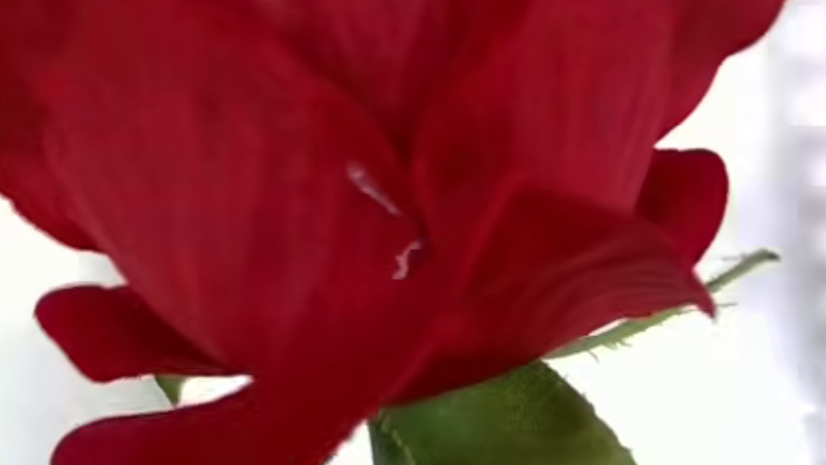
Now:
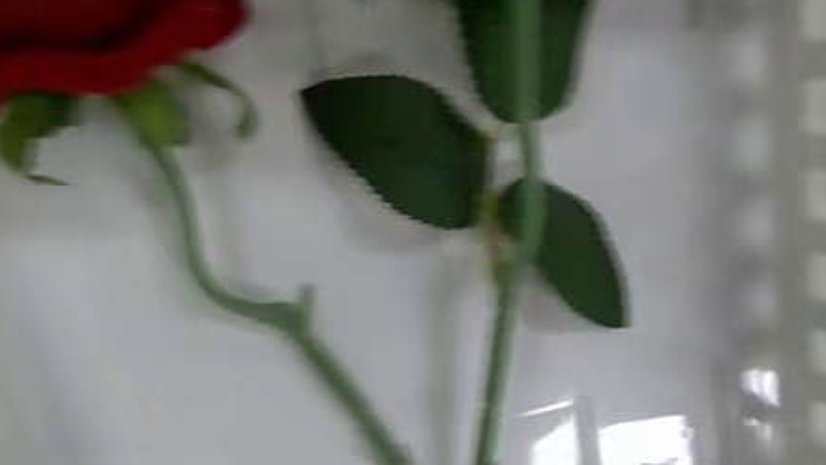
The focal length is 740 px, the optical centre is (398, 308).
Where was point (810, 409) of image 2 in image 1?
out of view
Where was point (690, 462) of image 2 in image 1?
out of view
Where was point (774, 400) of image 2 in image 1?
out of view
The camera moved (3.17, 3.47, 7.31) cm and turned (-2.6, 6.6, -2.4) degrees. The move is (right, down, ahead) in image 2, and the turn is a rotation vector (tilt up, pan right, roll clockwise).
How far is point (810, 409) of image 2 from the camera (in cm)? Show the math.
In image 1: out of view, so can't triangulate
Depth ≈ 23.2 cm
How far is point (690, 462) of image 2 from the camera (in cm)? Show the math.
In image 1: out of view, so can't triangulate
Depth ≈ 24.6 cm
